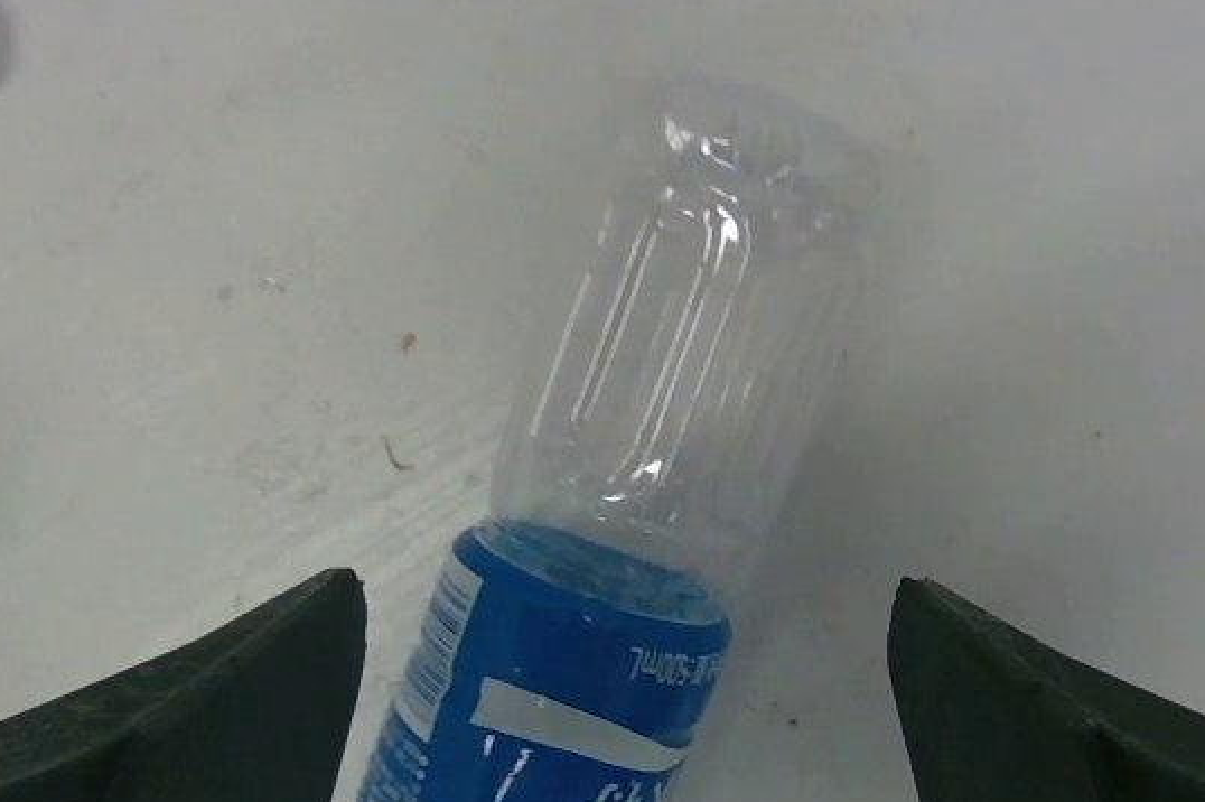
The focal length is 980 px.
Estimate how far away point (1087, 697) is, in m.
0.096
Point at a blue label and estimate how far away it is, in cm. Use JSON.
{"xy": [556, 686], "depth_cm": 17.3}
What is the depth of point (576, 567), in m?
0.180
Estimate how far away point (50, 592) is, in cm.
23.3
